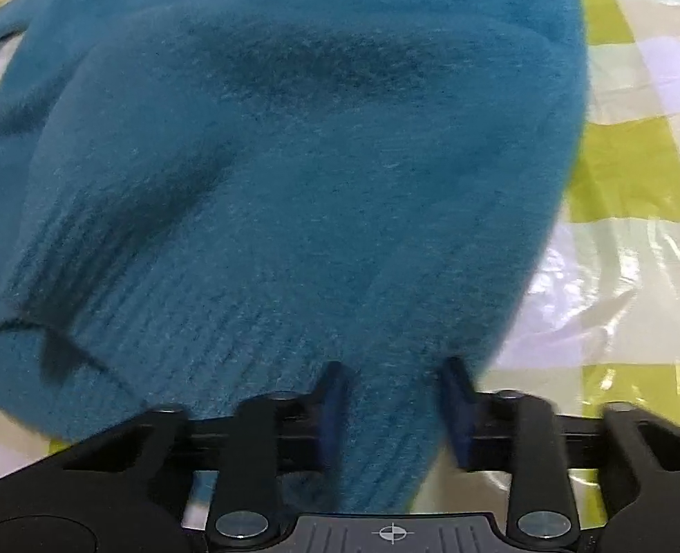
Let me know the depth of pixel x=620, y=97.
Around 0.203 m.
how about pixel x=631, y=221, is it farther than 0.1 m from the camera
Yes
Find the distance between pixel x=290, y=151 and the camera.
0.217 m, roughly.
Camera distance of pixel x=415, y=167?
The camera is 0.197 m from pixel x=415, y=167.
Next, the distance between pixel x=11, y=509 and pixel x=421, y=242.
Close to 0.154 m.
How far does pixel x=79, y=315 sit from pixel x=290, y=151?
Looks like 0.115 m.
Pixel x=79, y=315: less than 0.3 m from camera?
Yes
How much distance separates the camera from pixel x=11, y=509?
Approximately 0.055 m.
